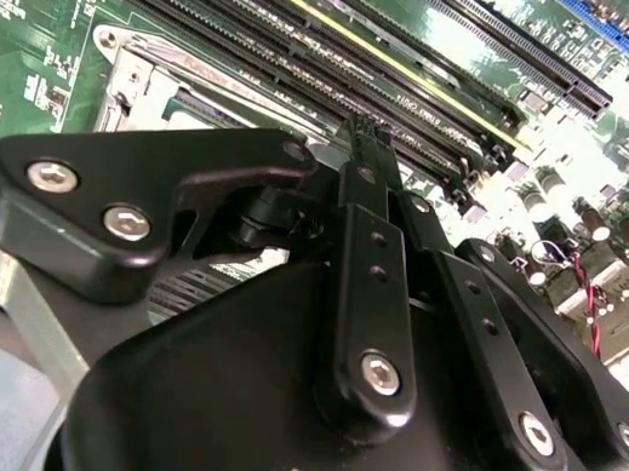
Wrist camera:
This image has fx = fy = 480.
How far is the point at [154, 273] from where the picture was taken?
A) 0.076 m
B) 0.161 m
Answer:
A
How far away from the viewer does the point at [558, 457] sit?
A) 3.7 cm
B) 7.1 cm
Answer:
B
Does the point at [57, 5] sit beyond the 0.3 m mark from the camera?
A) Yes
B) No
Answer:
B
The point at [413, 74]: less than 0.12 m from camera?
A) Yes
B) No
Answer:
B
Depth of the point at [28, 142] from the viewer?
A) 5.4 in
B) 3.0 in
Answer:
B
